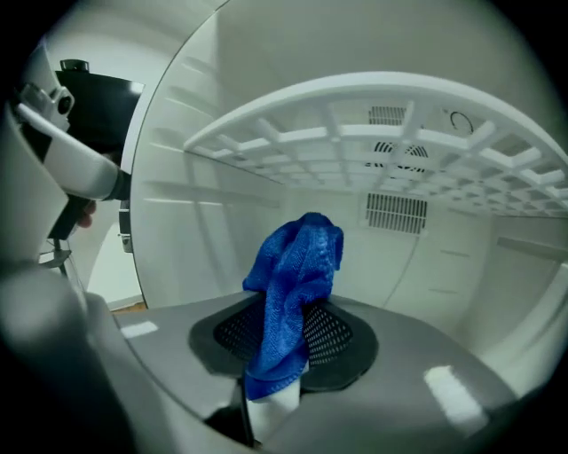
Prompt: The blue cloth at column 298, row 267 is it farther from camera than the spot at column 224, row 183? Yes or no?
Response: no

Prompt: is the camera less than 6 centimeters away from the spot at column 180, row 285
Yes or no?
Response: no

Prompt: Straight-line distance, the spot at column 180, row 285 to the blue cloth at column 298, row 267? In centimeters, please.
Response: Just about 10.4 centimeters.

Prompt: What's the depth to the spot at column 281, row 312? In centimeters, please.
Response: The depth is 8.5 centimeters.

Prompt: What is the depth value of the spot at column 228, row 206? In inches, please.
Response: The depth is 5.2 inches.

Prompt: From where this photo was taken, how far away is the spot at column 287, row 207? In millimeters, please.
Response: Estimated at 233 millimeters.

